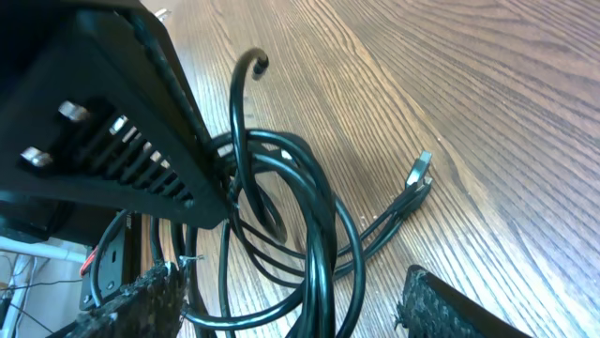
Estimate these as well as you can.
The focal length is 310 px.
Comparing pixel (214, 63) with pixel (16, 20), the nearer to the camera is pixel (16, 20).
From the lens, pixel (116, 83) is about 8.6cm away.
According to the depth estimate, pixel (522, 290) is 19.2cm from the camera.
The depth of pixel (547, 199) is 20.7cm.
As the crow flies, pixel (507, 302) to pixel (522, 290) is 1.2cm.
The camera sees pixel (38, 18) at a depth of 7.0cm.
